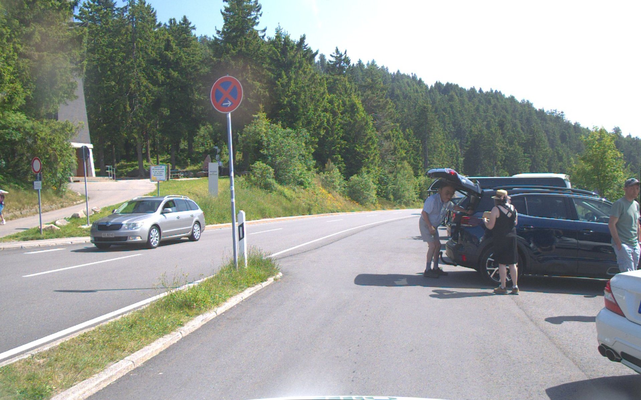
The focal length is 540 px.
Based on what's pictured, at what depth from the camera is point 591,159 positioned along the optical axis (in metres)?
23.0

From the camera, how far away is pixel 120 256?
13.5 meters

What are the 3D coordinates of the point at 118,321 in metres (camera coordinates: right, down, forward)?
(-2.29, 1.32, 5.97)

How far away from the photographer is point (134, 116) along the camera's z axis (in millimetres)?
61878

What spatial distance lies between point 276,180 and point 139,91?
24.3 meters

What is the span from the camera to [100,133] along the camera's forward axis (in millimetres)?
63765

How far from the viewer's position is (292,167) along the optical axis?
54.0 m

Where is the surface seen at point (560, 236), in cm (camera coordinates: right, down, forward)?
(393, 64, 904)

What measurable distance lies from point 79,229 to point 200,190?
18.7 meters

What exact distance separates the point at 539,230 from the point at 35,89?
86.2 feet

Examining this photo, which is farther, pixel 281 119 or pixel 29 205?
pixel 281 119

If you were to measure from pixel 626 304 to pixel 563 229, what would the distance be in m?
5.08

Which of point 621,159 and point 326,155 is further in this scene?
point 326,155

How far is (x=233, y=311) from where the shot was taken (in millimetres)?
7038

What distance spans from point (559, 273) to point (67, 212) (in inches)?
1014

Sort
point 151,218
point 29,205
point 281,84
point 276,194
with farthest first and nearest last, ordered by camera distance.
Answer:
point 281,84, point 276,194, point 29,205, point 151,218

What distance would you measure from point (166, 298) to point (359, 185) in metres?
65.2

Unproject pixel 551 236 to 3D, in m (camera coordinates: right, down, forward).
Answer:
(3.80, 0.64, 9.06)

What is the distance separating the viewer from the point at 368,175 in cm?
7684

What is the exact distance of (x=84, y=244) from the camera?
17.9 m

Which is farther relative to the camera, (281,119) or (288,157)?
(281,119)

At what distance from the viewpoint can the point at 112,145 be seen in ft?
244

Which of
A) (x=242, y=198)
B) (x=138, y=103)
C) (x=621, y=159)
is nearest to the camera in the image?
(x=621, y=159)
